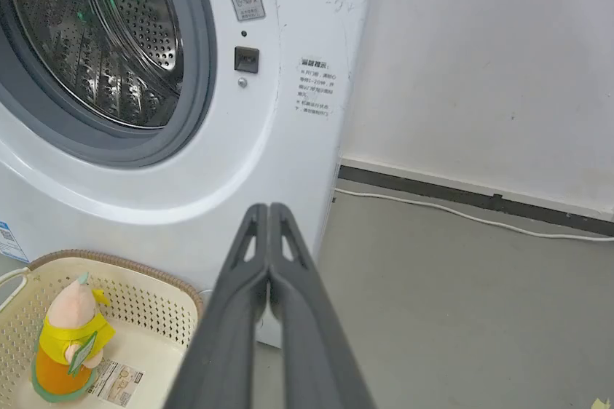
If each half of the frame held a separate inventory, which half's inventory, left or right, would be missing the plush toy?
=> Right
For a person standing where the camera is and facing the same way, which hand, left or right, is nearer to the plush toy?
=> Left
